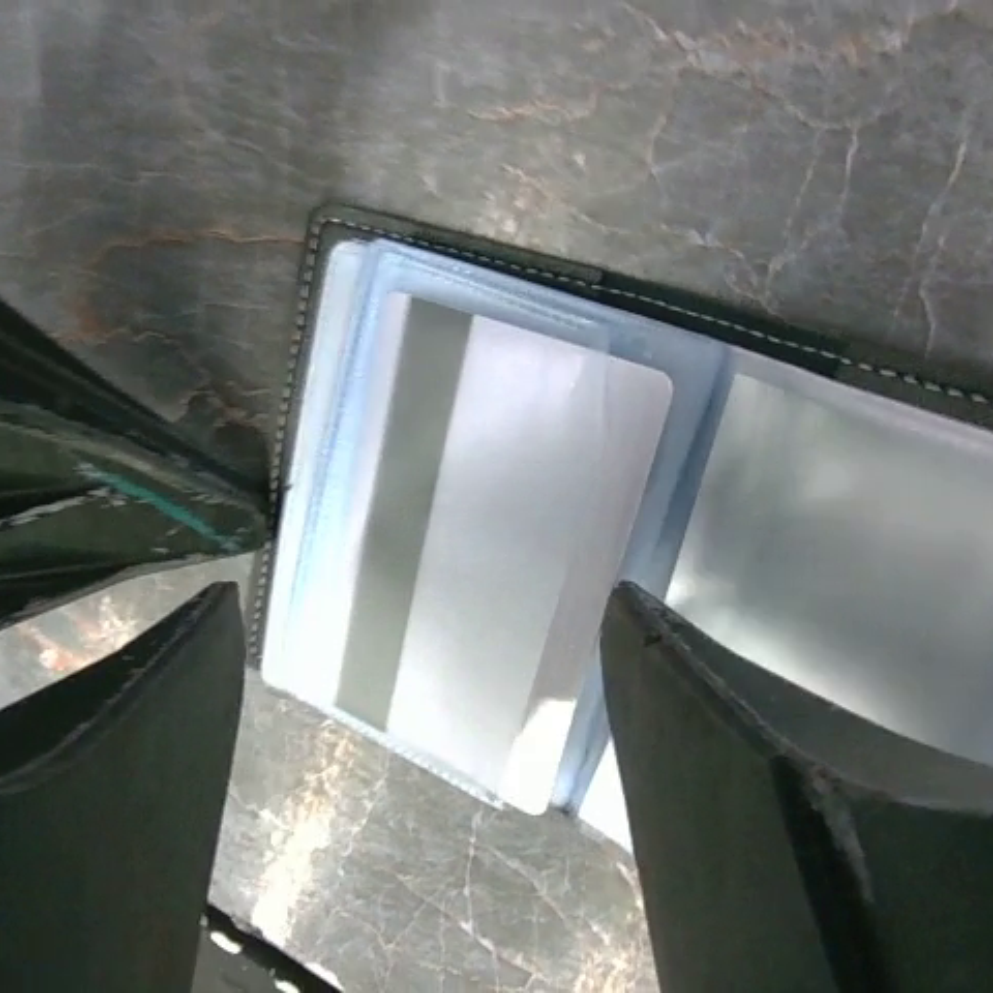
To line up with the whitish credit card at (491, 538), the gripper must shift right.
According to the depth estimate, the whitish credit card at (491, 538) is 16.1 cm from the camera.
